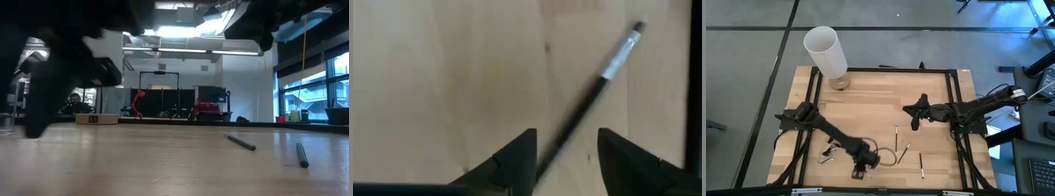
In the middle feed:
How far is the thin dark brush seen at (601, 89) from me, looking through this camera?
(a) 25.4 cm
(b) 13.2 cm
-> b
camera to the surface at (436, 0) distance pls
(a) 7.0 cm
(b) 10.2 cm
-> b
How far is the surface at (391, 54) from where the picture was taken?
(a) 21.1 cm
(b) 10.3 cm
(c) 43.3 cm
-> b
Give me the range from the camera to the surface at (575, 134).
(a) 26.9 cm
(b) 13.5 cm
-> b
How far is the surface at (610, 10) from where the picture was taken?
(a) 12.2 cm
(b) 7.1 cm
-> a
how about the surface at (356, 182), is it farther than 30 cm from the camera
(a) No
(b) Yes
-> a
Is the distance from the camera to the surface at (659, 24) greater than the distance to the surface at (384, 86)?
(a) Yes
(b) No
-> a
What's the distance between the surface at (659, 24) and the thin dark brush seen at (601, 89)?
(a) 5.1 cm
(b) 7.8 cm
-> a
